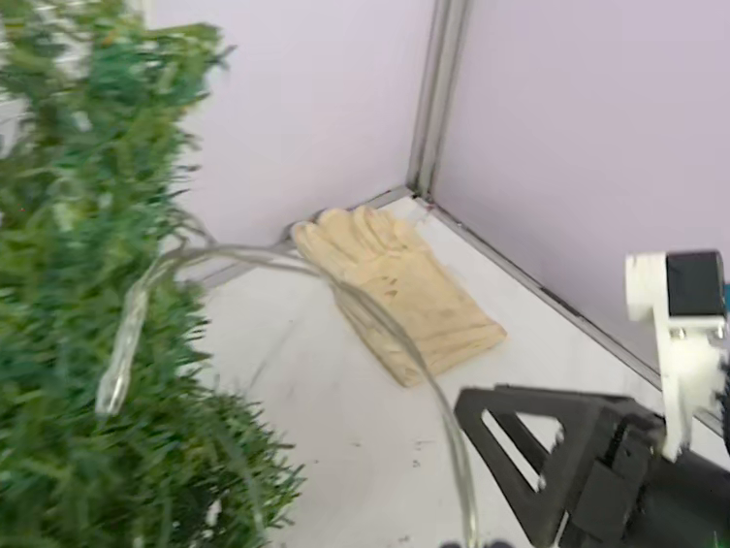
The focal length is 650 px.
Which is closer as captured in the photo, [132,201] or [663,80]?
[132,201]

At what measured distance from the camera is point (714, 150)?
0.584 metres

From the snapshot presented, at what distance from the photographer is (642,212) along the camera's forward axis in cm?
67.5

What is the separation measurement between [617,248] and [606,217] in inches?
1.44

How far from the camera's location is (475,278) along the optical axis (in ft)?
2.512

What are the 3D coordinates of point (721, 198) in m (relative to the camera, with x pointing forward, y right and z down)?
(0.597, 0.359, -0.071)

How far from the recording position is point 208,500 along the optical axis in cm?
24.9

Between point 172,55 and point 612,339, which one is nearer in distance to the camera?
point 172,55

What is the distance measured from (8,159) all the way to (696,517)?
0.903 feet

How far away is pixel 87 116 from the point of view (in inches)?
6.36

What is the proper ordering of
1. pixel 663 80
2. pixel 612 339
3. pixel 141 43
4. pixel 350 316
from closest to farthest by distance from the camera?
1. pixel 141 43
2. pixel 663 80
3. pixel 350 316
4. pixel 612 339

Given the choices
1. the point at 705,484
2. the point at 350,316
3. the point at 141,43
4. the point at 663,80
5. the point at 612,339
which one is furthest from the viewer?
the point at 612,339

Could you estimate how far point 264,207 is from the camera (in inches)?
29.30

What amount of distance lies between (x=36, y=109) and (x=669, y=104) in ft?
1.939

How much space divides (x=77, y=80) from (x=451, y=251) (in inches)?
25.85

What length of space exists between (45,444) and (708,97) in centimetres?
59.5

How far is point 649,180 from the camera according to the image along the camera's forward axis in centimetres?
65.1

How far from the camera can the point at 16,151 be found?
0.564 feet

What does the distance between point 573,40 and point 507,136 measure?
5.89 inches

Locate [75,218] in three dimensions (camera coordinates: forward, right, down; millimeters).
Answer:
(163, -64, -13)

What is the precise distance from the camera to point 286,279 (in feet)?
2.394

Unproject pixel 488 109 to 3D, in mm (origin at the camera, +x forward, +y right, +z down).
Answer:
(783, 156, -193)
